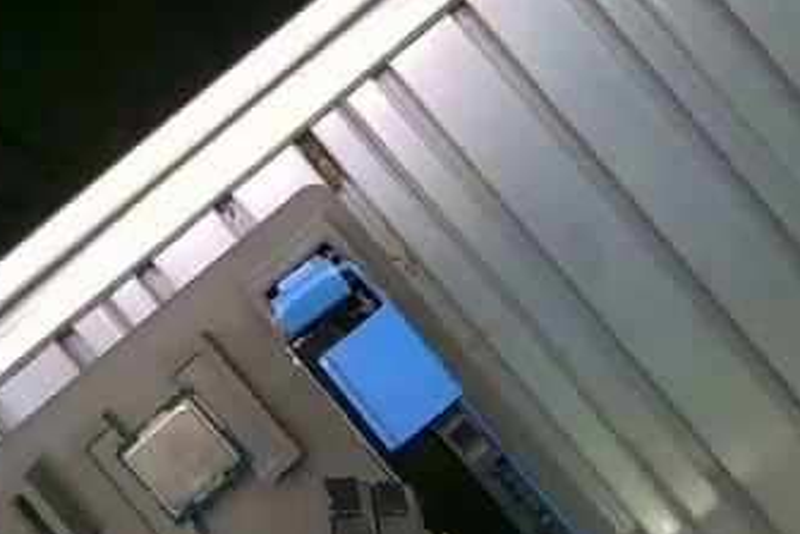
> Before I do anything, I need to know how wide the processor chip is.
1.3 inches
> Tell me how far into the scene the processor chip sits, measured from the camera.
13.6 inches
